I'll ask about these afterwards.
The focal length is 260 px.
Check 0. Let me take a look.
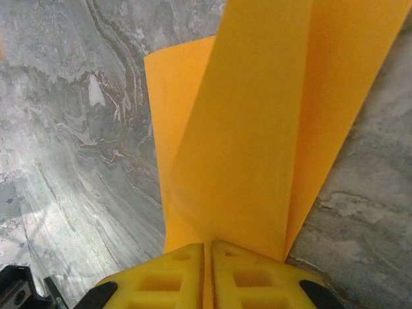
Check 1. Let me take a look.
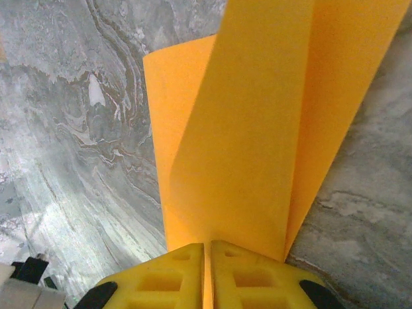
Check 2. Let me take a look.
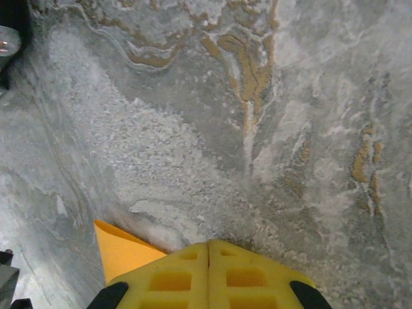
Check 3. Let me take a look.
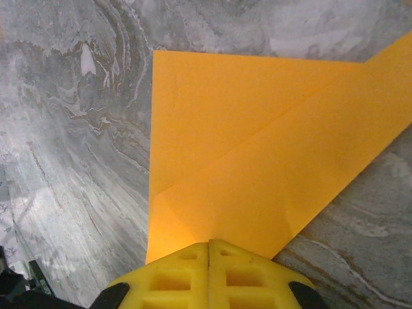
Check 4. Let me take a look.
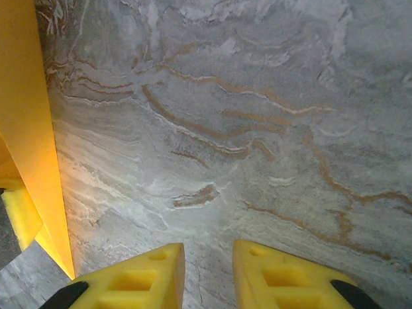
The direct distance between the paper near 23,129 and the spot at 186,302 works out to 121 millimetres.
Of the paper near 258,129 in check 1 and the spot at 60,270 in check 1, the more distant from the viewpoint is the spot at 60,270 in check 1.
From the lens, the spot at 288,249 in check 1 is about 72 millimetres away.
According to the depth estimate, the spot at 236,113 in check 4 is 85 millimetres from the camera.
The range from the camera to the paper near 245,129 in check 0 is 72 millimetres.
